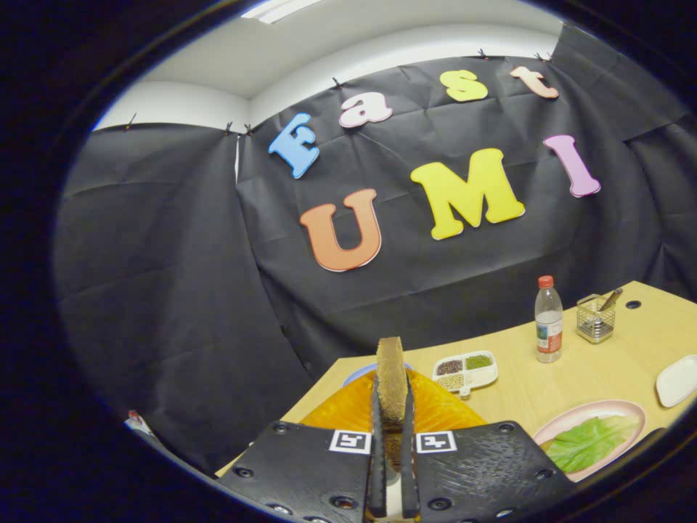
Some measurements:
Query: camera to pixel (412, 163) distance pls
In centimetres, please. Digits only.
Result: 79
Query: Report the depth difference of pixel (519, 299) with respect to the red cap @ (546, 282). In centimetres, please. Digits only.
Result: 33
Query: Give me the depth of pixel (438, 202). In centimetres, please. Digits only.
Result: 77
Query: Give the depth of pixel (315, 378) relative to the camera. In centimetres, please. Digits only.
Result: 94
Query: Checking: how far is pixel (491, 160) from my camera right now, in centimetres? Digits only.
Result: 67
Query: How far away from the viewer does pixel (462, 246) sit, in centimetres? Digits only.
Result: 75
